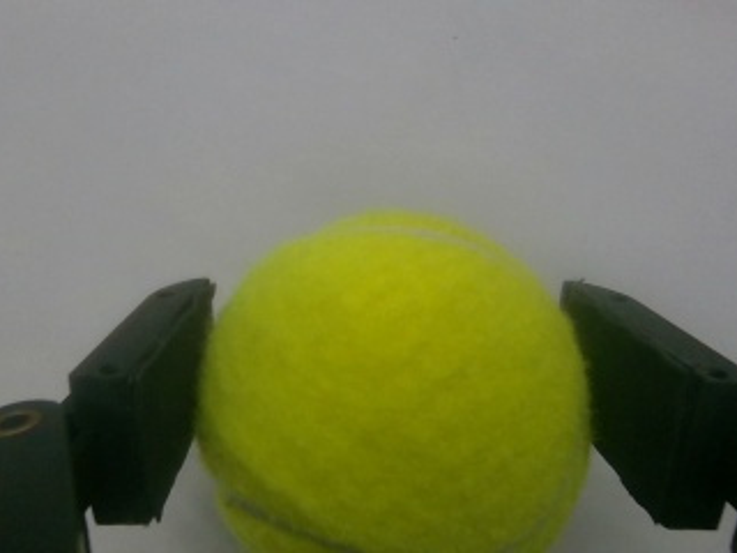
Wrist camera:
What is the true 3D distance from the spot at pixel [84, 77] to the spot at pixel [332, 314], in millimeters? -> 197 millimeters
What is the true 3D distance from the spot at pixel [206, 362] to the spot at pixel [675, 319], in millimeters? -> 136 millimeters
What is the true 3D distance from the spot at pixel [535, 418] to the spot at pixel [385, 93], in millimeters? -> 163 millimeters
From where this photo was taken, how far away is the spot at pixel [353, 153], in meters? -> 0.186 meters
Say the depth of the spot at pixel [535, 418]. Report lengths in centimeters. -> 7.5 centimeters
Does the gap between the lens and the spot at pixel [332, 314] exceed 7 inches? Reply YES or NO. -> NO
